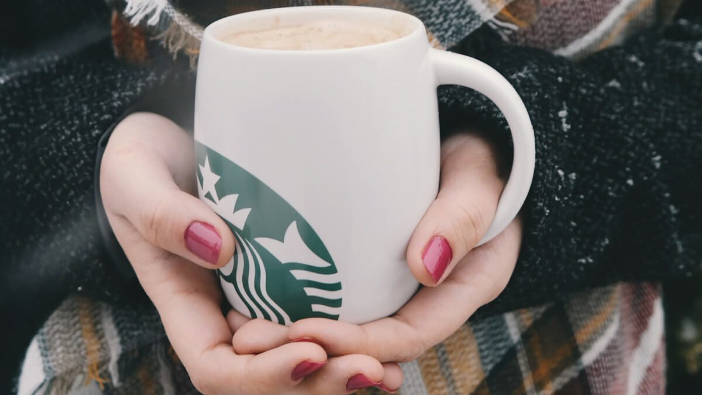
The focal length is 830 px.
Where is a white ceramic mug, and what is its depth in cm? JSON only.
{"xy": [332, 160], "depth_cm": 27.0}
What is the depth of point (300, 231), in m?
0.280
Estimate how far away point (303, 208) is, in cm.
27.6
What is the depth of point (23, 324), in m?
0.403
